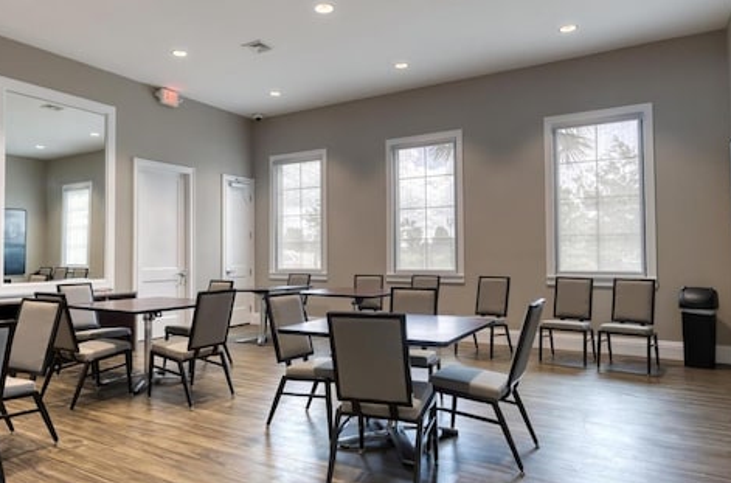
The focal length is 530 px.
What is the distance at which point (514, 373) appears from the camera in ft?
9.57

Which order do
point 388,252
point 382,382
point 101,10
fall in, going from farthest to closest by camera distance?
point 388,252 > point 101,10 > point 382,382

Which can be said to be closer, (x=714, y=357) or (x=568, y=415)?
(x=568, y=415)

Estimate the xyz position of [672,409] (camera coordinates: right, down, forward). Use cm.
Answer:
(222, 122, 396)

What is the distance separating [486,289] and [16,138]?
5391 mm

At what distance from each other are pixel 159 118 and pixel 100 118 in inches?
35.0

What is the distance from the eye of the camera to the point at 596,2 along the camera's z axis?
4863mm

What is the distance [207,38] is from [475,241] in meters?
3.96

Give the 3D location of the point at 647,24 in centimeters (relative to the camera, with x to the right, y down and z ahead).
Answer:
(278, -215, 537)

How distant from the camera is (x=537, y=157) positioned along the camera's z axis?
644 centimetres

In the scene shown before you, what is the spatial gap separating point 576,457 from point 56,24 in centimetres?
558

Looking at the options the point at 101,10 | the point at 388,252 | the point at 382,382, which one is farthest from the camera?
the point at 388,252

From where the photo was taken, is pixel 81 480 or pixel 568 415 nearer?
pixel 81 480

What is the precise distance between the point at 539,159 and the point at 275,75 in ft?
11.1

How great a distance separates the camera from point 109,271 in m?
6.14

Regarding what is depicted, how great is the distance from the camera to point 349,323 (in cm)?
247

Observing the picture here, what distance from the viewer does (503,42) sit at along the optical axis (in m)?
5.70

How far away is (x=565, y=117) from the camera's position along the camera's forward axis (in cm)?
630

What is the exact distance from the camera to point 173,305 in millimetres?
4450

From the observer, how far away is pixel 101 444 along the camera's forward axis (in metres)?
3.15

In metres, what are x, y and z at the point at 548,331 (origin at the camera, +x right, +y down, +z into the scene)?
(2.07, 1.02, 6.12)

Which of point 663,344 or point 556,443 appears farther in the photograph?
point 663,344

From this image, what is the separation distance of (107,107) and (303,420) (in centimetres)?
468
